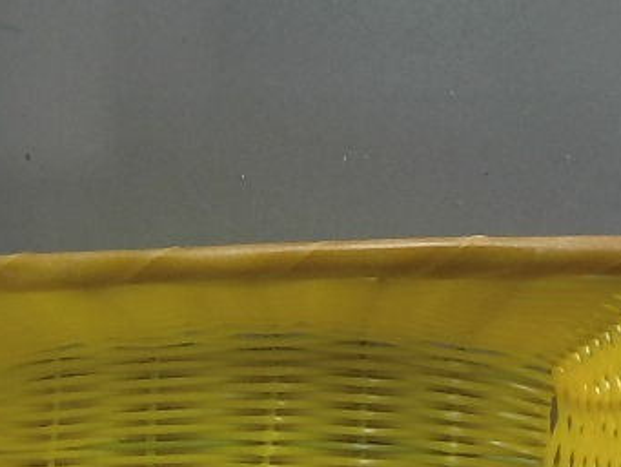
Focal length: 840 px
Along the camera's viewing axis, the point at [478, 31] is 31.1cm out.
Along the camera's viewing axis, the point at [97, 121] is 32.2cm out.
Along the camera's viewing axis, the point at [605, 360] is 27.0cm out.
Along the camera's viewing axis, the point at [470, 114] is 30.9cm out.
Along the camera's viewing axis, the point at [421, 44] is 31.3cm out.
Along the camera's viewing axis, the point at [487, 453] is 29.4cm out.
